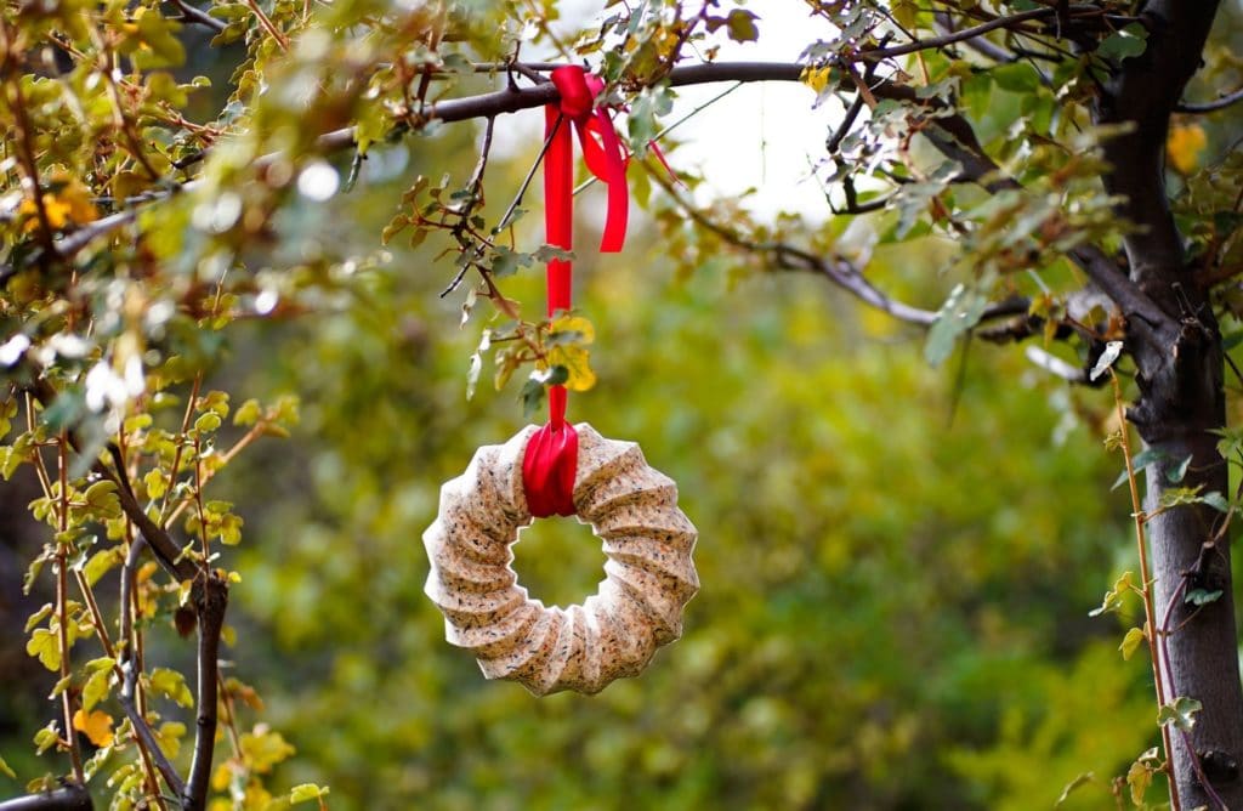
The birdseed wreath seen at (x=602, y=614) has a depth from the camera of 4 ft.
Relative to the camera, the ribbon loop sits at a depth of 4 ft.
